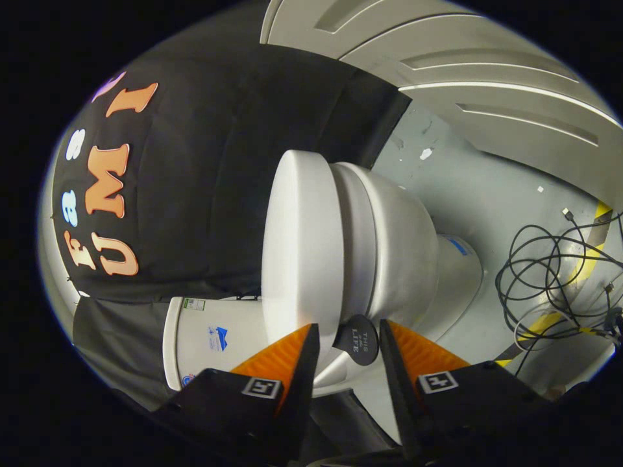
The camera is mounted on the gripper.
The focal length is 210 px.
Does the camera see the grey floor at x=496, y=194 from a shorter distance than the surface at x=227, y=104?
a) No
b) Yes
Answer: b)
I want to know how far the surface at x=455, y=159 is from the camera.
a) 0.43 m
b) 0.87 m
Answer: a)
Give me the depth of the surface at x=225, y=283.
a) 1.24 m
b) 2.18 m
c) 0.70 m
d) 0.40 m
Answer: a)
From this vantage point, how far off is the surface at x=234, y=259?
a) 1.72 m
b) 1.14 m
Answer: b)
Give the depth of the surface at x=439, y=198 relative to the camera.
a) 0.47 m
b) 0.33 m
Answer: a)
